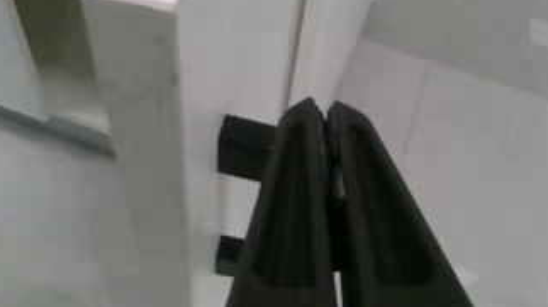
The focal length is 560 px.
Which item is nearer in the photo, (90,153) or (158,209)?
(158,209)

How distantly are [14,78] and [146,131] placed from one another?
2.565 ft

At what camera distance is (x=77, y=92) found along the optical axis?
875 millimetres

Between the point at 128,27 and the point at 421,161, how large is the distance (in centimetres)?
97.0

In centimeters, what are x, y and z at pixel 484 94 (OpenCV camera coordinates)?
(43.3, -12.2, 112.1)

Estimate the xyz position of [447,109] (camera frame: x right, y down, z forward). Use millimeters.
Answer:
(346, -88, 1094)

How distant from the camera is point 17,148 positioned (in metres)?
0.957

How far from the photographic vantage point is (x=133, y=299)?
0.818 metres

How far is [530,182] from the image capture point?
0.999 m

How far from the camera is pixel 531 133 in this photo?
1.067m

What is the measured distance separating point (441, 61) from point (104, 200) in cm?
77.4

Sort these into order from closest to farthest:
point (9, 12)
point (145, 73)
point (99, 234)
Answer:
point (145, 73) → point (9, 12) → point (99, 234)

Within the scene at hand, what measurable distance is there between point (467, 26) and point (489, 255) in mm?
496

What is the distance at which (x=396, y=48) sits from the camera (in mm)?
1239

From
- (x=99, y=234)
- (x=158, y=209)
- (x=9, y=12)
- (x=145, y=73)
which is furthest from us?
(x=99, y=234)

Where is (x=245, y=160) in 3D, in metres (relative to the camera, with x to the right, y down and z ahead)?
(-0.009, 0.002, 0.176)

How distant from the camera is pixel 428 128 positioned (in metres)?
1.064

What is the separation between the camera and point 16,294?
817 millimetres

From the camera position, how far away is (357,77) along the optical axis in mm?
1132

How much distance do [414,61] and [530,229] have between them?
42.1cm

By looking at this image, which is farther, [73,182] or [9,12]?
[73,182]

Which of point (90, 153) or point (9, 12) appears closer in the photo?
point (9, 12)
